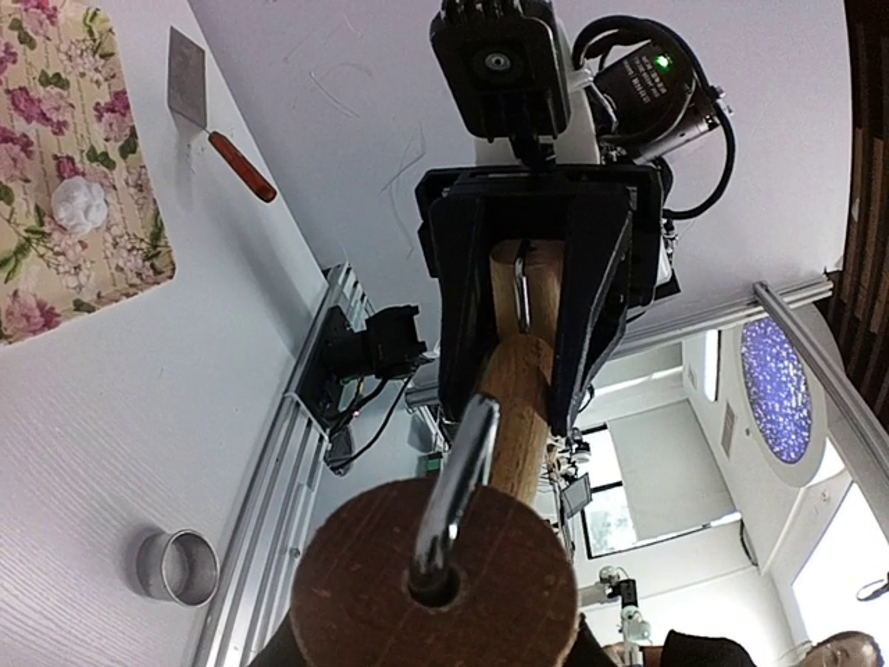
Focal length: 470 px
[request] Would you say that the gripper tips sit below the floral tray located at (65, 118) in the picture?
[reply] Yes.
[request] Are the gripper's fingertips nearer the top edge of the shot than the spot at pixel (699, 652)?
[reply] Yes.
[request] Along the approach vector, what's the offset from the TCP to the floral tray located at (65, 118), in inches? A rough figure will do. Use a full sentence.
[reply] The along-axis distance from the fingertips to the floral tray located at (65, 118) works out to 11 inches.
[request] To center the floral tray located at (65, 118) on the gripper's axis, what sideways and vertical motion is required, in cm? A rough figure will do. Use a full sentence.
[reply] To center the floral tray located at (65, 118) on the tool axis, the gripper moves 31 centimetres left and 12 centimetres up.
